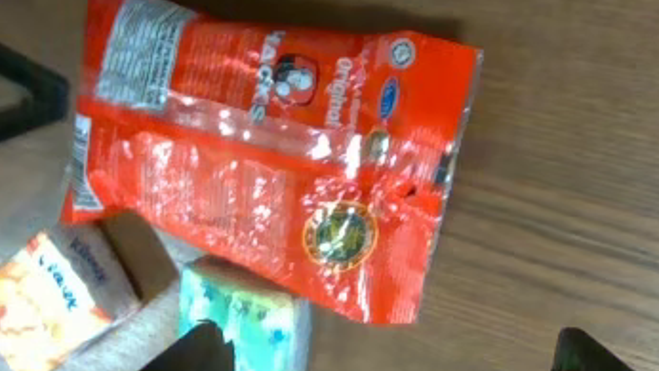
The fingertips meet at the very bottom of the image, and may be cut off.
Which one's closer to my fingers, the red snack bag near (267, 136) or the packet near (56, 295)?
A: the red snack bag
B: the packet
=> A: the red snack bag
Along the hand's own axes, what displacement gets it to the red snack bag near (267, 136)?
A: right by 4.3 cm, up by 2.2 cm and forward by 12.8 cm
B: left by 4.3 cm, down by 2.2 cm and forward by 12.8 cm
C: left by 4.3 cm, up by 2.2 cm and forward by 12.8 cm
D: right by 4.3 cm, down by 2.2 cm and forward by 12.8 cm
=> B: left by 4.3 cm, down by 2.2 cm and forward by 12.8 cm
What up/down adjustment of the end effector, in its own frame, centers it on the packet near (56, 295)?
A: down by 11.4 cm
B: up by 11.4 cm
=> A: down by 11.4 cm
